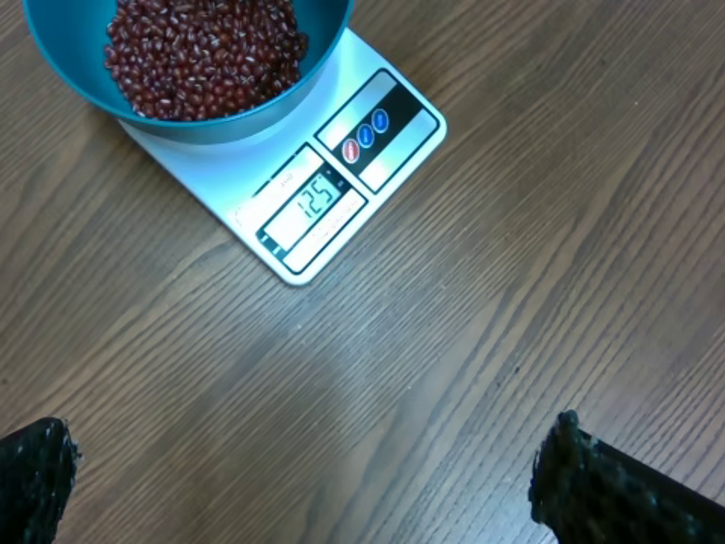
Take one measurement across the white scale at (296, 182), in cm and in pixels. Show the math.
Real size ≈ 15.0 cm
Opposite edges: (211, 209), (366, 45)
Apparent size = √((366 − 211)² + (209 − 45)²) = 226 px
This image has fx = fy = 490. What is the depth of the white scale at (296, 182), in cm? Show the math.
Depth = focal length × real size / apparent size = 490 × 15.0 / 226 = 32.5 cm
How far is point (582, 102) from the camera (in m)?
0.348
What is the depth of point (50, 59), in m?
0.233
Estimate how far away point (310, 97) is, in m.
0.317
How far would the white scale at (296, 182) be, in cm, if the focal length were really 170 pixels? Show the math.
Depth = focal length × real size / apparent size = 170 × 15.0 / 226 = 11.3 cm
